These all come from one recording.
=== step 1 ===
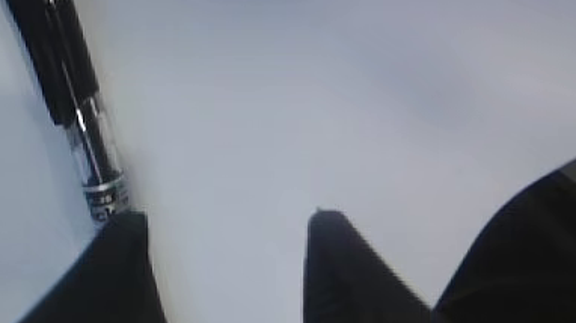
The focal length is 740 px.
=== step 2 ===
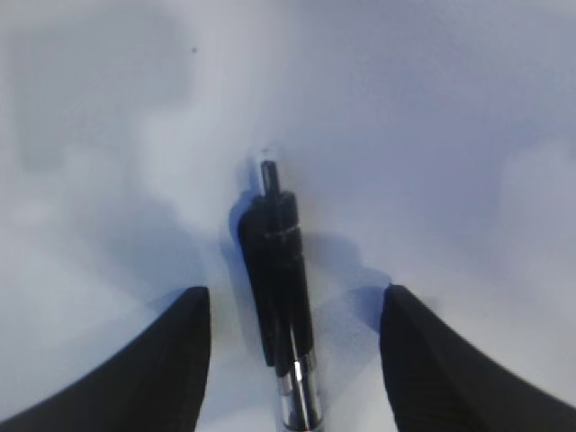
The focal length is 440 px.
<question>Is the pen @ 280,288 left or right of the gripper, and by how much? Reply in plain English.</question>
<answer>Estimate: 0.4 cm to the left.</answer>
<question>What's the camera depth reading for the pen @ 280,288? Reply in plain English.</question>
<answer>Depth: 11.3 cm.</answer>
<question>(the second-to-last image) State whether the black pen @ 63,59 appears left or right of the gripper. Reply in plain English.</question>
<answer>left</answer>
